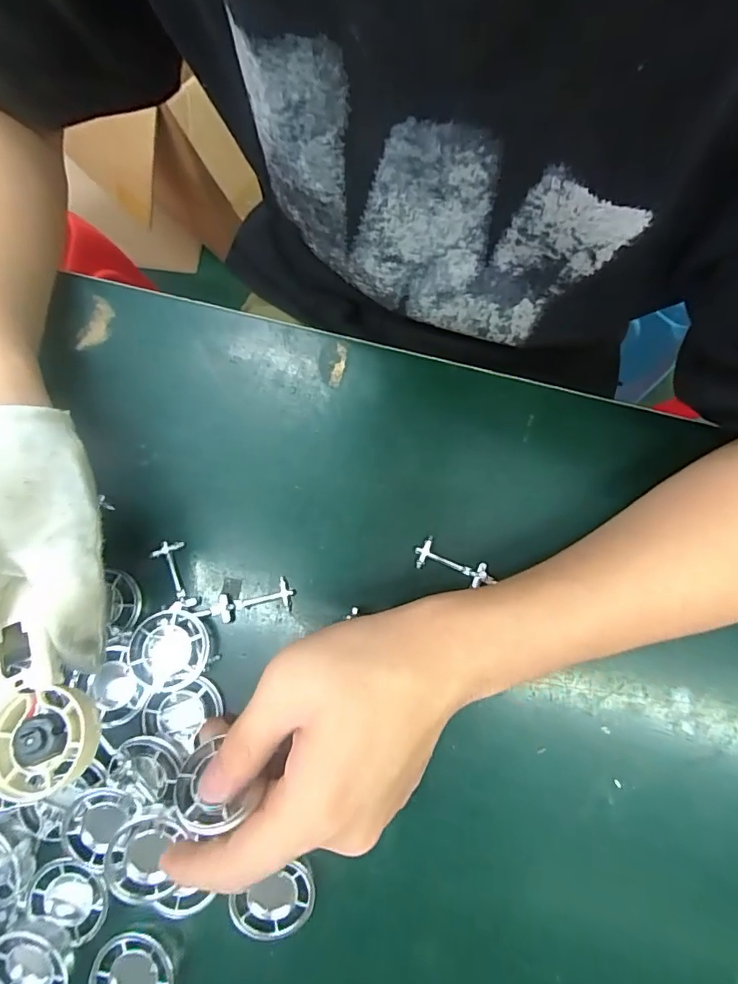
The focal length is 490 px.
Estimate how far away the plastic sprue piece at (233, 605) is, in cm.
26.2
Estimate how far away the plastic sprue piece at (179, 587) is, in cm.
26.6
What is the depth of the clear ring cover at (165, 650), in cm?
25.1
